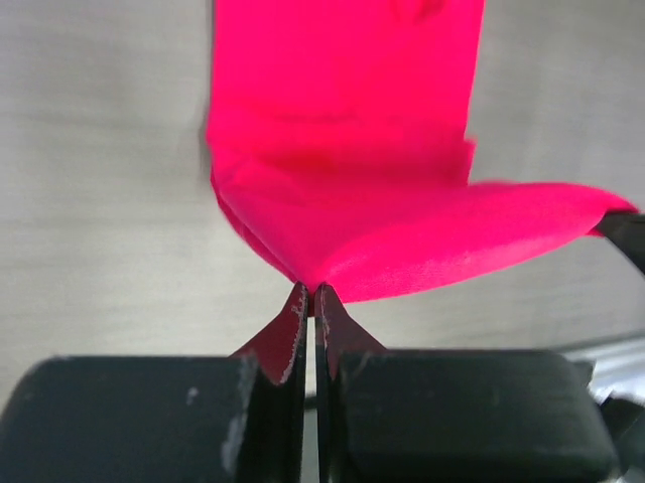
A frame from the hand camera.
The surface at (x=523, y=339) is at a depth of 49.0cm.
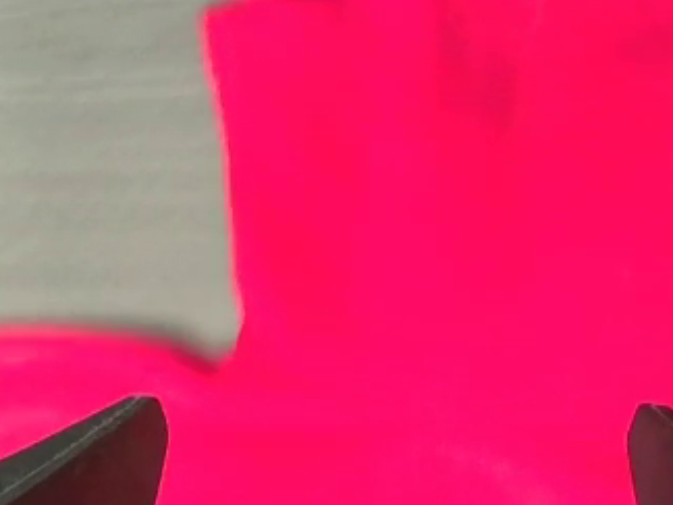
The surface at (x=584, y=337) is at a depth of 25.6cm.
